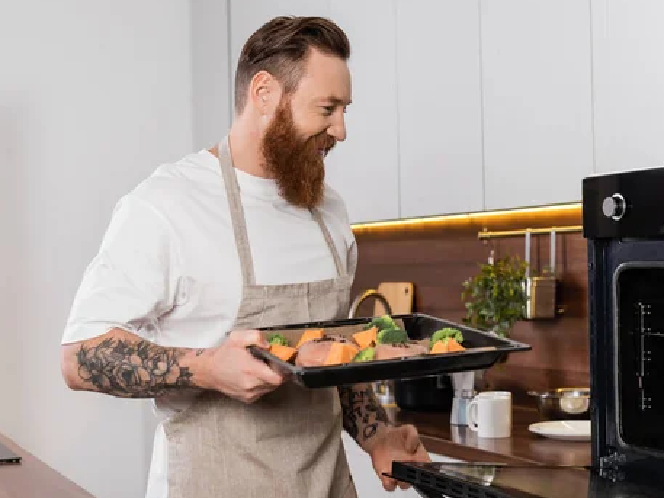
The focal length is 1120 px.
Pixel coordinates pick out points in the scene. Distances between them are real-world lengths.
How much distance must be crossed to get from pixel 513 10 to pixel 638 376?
1544 mm

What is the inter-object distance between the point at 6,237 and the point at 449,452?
2862 millimetres

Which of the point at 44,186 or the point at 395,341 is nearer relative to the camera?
the point at 395,341

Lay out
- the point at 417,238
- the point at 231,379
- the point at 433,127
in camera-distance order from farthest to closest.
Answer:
the point at 417,238, the point at 433,127, the point at 231,379

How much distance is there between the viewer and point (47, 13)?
498cm

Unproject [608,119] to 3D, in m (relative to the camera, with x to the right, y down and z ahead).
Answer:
(0.65, -0.30, 2.63)

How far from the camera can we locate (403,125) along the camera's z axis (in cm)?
348

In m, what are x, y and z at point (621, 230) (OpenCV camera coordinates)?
(0.41, -0.03, 1.59)

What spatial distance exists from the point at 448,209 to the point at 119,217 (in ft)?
5.20

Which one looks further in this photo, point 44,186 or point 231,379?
point 44,186

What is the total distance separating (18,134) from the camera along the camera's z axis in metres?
4.91

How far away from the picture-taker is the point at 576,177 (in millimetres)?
2747

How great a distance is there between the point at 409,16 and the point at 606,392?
2018 millimetres

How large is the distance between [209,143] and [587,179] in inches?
136

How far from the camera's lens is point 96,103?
5.06 m

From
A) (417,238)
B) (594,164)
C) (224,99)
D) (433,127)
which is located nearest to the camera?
(594,164)

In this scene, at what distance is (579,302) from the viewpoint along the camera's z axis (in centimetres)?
315

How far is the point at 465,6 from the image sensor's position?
3.14 metres

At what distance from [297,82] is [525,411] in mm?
1584

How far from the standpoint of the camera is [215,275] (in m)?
1.86

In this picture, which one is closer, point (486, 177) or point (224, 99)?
point (486, 177)

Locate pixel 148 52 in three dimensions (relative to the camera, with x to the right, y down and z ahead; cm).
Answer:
(-84, -90, 516)

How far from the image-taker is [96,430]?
5022 mm
